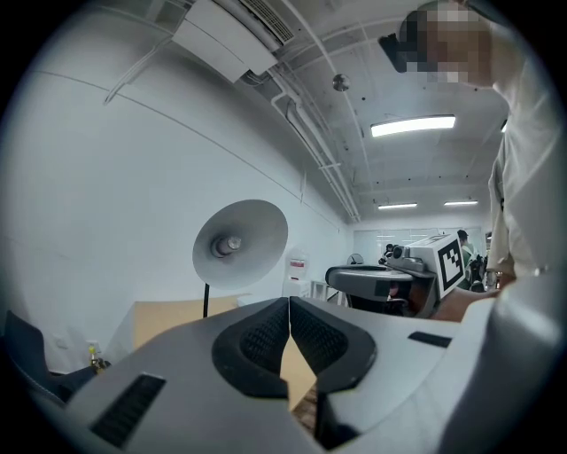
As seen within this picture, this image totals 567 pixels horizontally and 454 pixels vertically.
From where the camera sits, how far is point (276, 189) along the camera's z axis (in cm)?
178.1

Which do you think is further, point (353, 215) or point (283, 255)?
point (353, 215)

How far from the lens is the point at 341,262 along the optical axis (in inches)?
174.14

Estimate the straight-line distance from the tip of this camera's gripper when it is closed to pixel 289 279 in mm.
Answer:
1838

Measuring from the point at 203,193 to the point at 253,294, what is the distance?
3.802 ft

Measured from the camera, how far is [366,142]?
8.164 ft

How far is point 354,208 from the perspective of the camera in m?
3.852

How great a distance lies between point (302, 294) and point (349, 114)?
3.076 meters

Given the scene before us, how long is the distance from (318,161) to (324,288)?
9.157 feet

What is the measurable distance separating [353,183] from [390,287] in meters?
4.715

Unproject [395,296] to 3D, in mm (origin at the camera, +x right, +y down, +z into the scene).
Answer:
(136, 85, 127)

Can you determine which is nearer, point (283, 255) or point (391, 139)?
point (283, 255)

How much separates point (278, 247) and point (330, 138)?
2.565 m

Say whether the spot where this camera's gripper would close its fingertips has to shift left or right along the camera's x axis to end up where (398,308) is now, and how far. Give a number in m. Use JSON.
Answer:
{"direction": "right", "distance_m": 0.146}

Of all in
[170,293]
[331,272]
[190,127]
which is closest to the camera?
[331,272]

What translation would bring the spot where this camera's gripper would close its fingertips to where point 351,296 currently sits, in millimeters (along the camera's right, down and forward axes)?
(79, 38, 46)

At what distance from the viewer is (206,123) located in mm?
967

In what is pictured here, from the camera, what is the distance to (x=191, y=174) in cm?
91.1

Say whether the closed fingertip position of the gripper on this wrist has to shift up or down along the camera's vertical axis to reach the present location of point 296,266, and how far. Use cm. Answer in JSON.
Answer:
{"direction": "down", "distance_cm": 48.4}

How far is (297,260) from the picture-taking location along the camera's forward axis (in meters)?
1.827

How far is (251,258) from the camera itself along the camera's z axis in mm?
256

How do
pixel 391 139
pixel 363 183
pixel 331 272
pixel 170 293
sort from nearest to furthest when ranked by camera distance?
pixel 331 272 → pixel 170 293 → pixel 391 139 → pixel 363 183

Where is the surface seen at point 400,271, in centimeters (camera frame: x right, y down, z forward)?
(15.6, 6.0, 14.6)

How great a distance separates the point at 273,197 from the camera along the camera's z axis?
172.0cm

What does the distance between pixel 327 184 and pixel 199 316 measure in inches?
146.77

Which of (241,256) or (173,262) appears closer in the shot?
(241,256)

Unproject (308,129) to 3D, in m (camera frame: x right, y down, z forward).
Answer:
(0.318, -1.374, 1.594)
